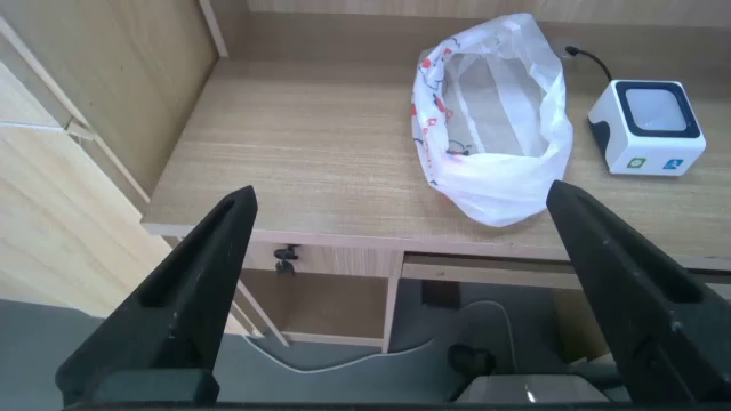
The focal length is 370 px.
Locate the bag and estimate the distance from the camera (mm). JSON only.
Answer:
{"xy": [491, 114], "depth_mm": 548}

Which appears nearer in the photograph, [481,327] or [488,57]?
[488,57]

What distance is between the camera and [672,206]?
46.9cm

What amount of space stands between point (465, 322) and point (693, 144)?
749mm

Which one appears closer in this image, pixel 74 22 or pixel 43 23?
pixel 43 23

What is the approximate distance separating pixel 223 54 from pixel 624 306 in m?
0.663

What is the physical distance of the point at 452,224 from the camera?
0.447 m

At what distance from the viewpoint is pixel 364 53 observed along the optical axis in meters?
0.629

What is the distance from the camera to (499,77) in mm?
585

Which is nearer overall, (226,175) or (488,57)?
(226,175)

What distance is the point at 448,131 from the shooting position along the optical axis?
530 mm

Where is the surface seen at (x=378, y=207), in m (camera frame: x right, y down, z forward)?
(0.015, -0.008, 0.458)

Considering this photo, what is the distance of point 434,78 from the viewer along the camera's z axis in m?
0.536

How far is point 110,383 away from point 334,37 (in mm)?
678

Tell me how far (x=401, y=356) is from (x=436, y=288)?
22.9cm

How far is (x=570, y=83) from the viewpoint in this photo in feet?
1.944

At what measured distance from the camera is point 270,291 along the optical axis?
82.3 centimetres

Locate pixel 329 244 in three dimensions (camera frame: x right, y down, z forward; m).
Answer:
(-0.044, 0.037, 0.451)
